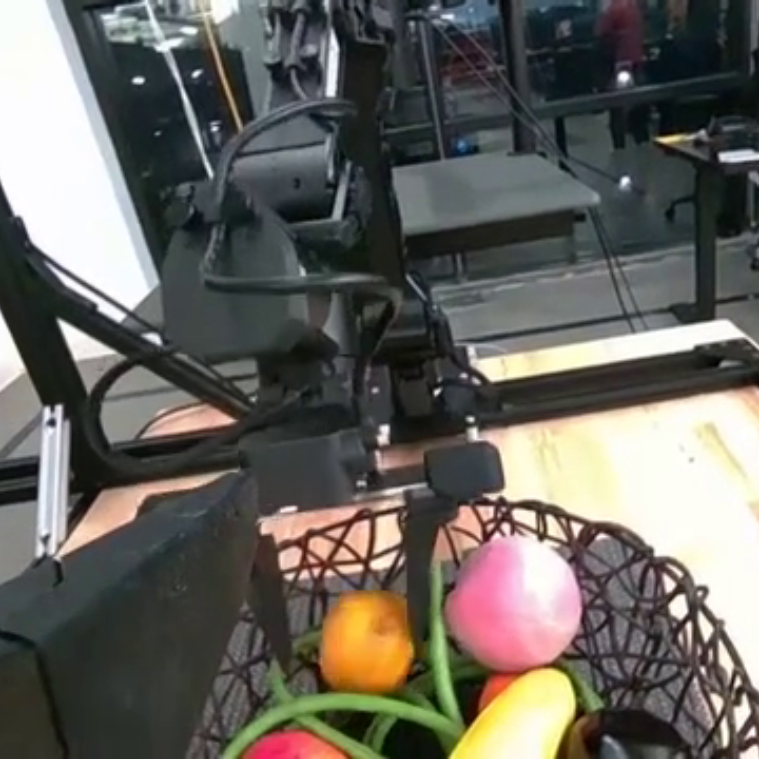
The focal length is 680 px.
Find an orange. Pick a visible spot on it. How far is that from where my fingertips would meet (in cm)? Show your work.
Where the fingertips would meet: at (520, 495), depth ~ 10.9 cm
Orange: at (367, 641), depth ~ 36.6 cm
Ahead = object depth - fingertip depth = 36.6 - 10.9 = 25.7 cm
Right of the fingertips ~ -5.7 cm
Down from the fingertips ~ 12.3 cm
Total distance = sqrt(ahead**2 + right**2 + down**2) = sqrt(25.7**2 + (-5.7)**2 + 12.3**2) = 29.1 cm
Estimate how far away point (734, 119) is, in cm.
254.5
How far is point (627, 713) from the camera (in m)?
0.321
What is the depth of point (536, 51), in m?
3.452
